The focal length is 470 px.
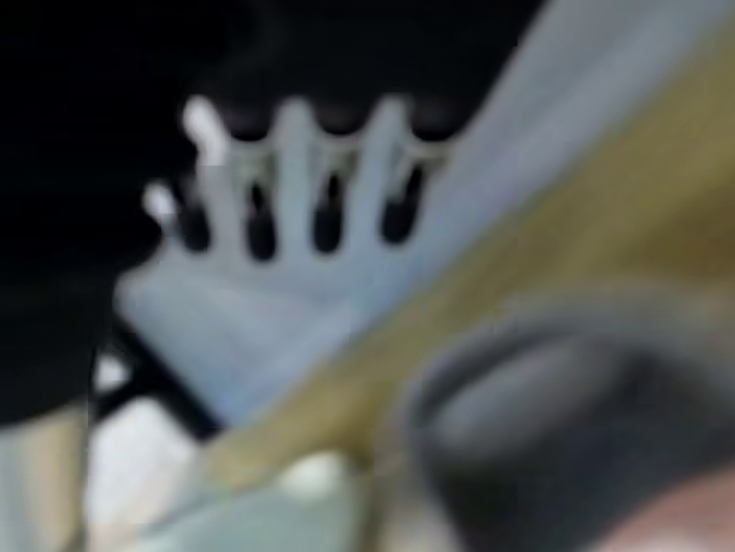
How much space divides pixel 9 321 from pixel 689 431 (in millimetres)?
161

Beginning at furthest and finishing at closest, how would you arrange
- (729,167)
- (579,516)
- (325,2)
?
(729,167) → (579,516) → (325,2)

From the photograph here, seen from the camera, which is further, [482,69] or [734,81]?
[734,81]

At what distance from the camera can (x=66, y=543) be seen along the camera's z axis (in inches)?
4.65

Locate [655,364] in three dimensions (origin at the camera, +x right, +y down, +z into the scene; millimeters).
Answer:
(85, 27, 151)

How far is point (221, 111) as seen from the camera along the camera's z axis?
9.1cm

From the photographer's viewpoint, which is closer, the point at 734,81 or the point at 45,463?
the point at 45,463

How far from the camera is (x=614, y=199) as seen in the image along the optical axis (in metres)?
0.221

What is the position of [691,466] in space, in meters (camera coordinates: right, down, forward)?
(0.083, 0.050, 0.130)

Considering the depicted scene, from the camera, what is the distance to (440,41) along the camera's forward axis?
3.08 inches

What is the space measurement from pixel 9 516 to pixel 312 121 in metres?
0.106

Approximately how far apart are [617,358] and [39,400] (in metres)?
0.159

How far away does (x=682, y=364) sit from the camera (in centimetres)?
14.6

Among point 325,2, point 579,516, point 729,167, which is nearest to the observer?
point 325,2

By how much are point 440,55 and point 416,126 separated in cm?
2.3

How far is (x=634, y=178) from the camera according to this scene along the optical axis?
8.58 inches

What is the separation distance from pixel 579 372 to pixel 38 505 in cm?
16.1

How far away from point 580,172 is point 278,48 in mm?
197

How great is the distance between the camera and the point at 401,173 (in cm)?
12.7

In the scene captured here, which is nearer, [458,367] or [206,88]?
[206,88]

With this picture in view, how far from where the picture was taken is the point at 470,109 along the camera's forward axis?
0.313ft

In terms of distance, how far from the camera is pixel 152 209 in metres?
0.074

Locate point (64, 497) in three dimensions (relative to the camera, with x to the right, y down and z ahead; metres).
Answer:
(-0.077, 0.056, 0.106)
